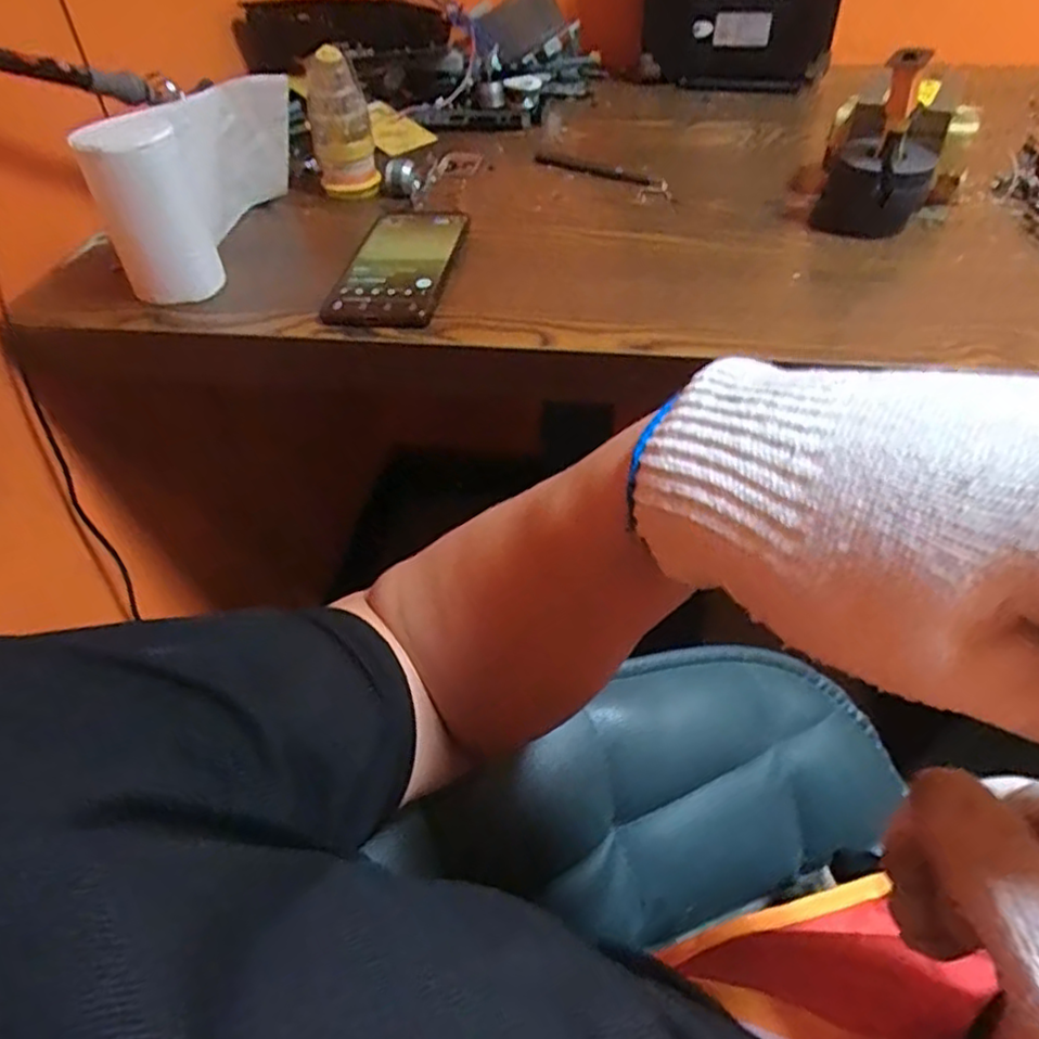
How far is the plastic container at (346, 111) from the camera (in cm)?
61.4
